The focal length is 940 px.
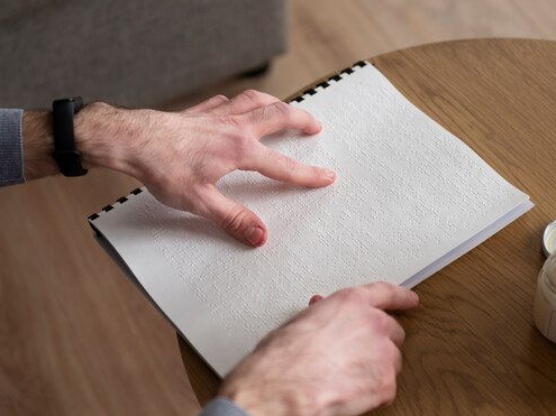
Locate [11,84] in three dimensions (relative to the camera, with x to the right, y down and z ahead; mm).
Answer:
(-484, -225, 1693)

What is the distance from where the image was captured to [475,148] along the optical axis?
102 centimetres

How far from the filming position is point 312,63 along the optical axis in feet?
6.39

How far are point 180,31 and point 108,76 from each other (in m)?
0.16

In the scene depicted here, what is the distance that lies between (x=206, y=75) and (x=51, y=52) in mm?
318

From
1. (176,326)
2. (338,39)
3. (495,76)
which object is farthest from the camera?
(338,39)

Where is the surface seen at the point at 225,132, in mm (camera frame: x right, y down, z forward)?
(-57, -81, 1012)

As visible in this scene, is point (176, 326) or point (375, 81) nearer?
point (176, 326)

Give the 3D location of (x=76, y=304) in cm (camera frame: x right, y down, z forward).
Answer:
(-35, 17, 164)

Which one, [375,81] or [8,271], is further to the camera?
[8,271]

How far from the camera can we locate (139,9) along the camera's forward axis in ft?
5.57

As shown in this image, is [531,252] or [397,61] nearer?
[531,252]

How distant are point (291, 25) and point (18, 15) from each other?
66 centimetres

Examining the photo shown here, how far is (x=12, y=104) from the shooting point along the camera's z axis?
172cm

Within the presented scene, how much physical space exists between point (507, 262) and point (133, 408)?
0.80 meters

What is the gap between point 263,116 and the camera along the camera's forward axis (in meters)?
1.03

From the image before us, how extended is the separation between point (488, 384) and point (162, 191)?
15.1 inches

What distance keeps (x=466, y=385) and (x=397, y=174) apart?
246 millimetres

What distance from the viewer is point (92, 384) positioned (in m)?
1.56

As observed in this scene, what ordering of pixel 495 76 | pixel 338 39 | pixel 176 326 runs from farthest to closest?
pixel 338 39
pixel 495 76
pixel 176 326

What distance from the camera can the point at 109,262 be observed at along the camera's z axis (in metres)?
1.68

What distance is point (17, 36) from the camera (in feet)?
5.38

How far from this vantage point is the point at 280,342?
0.83 meters
